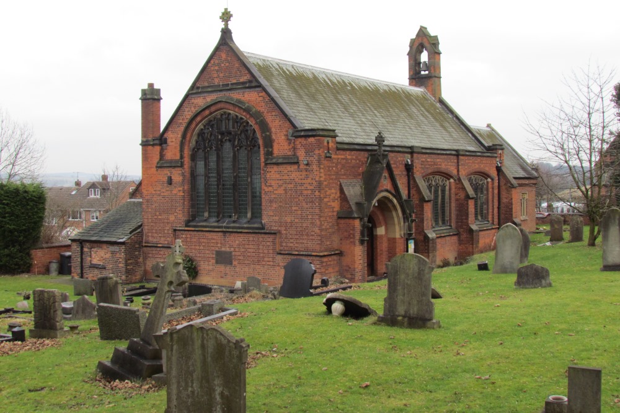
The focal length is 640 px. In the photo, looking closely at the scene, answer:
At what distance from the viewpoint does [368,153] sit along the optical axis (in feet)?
78.9

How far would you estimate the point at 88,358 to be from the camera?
39.5 feet

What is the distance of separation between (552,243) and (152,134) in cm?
1959

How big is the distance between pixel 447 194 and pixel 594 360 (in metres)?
21.6

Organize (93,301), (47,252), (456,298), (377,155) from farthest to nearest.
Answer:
(47,252) → (377,155) → (93,301) → (456,298)

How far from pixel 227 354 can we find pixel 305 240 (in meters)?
14.4

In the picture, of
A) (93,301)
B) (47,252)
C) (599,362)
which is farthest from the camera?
(47,252)

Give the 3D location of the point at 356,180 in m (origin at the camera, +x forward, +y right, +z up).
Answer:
(23.34, 1.69, 0.95)

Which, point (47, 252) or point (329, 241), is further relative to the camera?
point (47, 252)

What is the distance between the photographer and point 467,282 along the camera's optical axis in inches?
741

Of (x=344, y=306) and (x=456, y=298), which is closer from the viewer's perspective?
(x=344, y=306)

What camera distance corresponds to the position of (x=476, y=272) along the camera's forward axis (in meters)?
21.4

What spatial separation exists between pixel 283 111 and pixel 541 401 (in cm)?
1563

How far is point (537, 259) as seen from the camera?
2389 centimetres

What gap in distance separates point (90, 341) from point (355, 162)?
12.6 meters

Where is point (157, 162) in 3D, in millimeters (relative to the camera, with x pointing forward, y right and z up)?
(25797, -6178, 1780)

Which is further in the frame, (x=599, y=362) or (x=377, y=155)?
(x=377, y=155)

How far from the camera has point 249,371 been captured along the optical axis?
10.2 metres

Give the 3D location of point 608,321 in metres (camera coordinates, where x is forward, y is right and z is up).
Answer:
(11.65, 5.45, -2.09)

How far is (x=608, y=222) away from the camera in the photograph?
1777cm

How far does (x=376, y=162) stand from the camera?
2369cm

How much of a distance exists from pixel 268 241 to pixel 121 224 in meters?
7.94

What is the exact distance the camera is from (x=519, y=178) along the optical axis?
4188 centimetres
